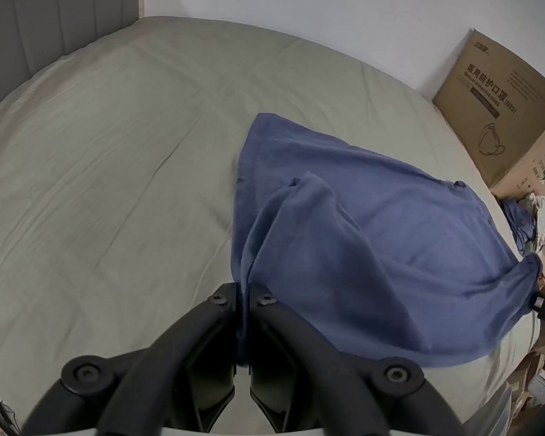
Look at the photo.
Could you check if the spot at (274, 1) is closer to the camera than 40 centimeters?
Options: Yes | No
No
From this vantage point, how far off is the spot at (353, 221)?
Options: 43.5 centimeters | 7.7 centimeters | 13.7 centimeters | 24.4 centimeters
24.4 centimeters
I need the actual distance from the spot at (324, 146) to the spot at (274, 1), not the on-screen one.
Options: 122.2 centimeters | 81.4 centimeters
81.4 centimeters
